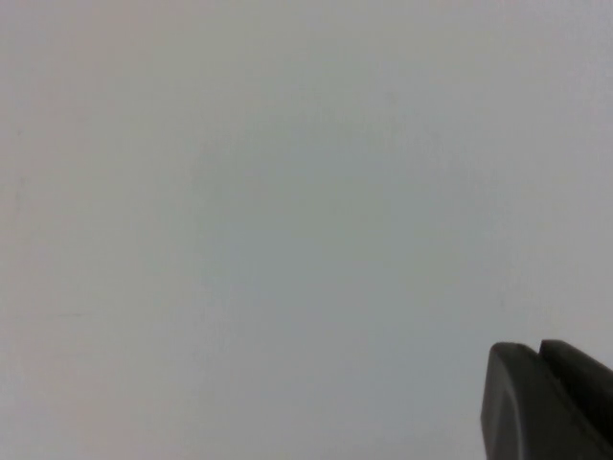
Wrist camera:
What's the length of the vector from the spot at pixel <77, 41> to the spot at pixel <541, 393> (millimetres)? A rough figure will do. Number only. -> 340
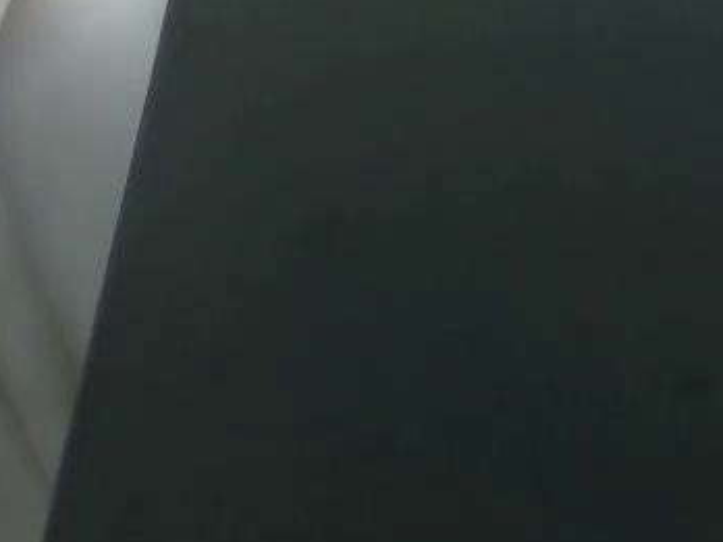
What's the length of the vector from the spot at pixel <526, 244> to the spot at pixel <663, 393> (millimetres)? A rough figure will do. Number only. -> 95
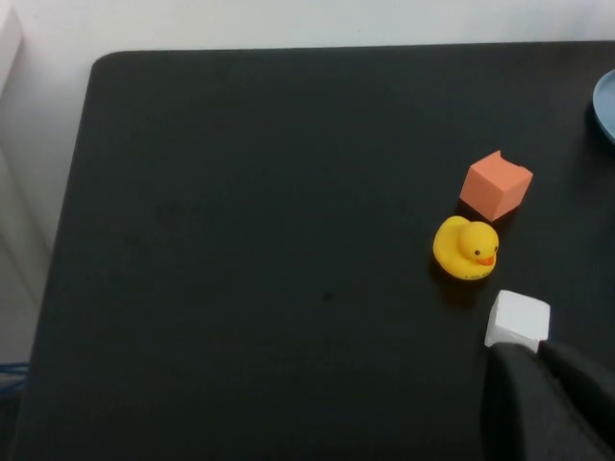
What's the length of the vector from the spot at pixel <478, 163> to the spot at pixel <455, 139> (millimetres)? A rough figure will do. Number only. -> 86
